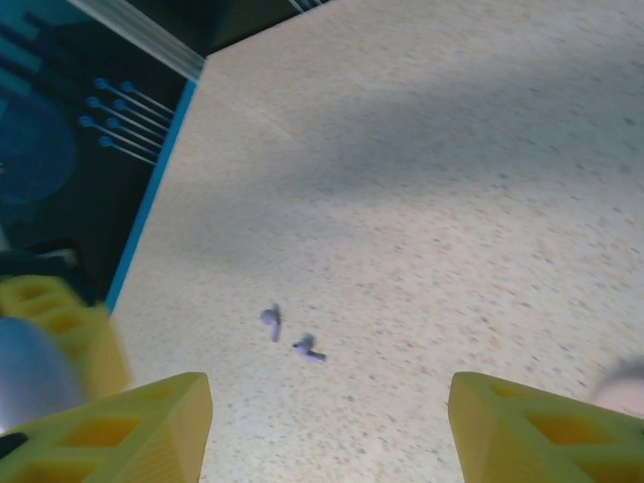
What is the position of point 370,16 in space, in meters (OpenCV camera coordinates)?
(0.055, -0.264, 0.450)

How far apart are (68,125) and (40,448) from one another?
2.488 ft

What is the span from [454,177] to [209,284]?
0.327 metres

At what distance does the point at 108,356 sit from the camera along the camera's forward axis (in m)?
0.121

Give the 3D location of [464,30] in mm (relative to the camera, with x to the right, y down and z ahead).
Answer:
(127, -194, 353)

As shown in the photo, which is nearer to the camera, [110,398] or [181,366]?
[110,398]

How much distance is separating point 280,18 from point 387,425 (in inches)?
22.42

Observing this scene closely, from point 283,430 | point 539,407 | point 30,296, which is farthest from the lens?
point 283,430

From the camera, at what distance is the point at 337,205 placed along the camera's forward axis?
39.1 cm

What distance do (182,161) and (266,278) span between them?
0.353 m

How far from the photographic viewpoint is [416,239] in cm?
31.9

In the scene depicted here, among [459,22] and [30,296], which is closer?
[30,296]

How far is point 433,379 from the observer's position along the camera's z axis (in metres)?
0.275

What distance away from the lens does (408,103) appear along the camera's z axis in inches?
14.61

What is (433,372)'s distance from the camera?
0.908ft

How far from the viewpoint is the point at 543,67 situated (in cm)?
29.2

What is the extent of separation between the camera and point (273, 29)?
1.974ft

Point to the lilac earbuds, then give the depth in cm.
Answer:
(273, 319), 39.2 cm
